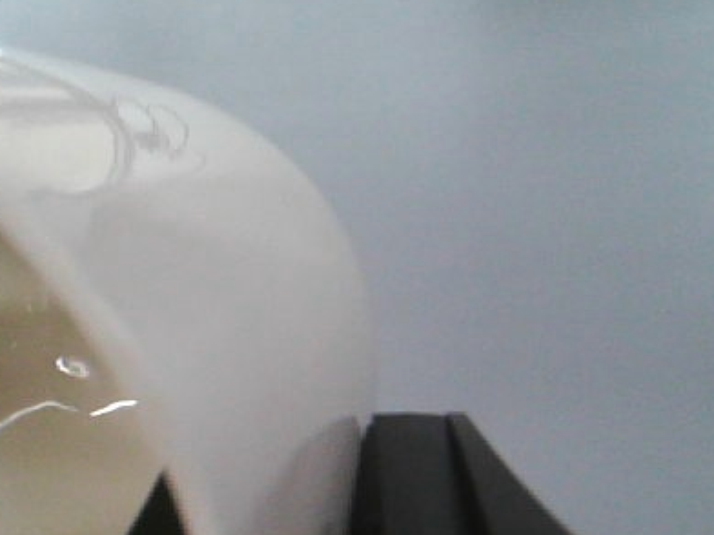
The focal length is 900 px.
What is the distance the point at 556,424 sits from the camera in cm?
120.4

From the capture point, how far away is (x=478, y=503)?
93 millimetres

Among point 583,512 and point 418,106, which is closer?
point 583,512

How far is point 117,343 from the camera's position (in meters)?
0.07

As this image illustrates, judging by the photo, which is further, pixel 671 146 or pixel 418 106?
pixel 418 106

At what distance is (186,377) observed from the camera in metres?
0.08

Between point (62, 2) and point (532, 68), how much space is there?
4.616 ft

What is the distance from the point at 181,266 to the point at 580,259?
4.357 ft

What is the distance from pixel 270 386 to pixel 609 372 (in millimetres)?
1200

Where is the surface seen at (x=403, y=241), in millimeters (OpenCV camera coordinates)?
(76, -44, 1494)

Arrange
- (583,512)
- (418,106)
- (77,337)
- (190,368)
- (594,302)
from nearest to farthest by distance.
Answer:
(190,368) < (77,337) < (583,512) < (594,302) < (418,106)

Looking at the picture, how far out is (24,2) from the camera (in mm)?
2504

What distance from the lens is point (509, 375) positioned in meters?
1.27

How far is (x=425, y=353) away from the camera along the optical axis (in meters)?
1.33

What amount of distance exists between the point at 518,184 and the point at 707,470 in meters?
0.57

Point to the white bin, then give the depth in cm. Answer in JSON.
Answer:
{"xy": [13, 375], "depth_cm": 15.1}

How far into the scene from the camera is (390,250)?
149.0 cm

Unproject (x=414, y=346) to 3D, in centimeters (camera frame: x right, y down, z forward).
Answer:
(8.4, 11.8, 135.0)
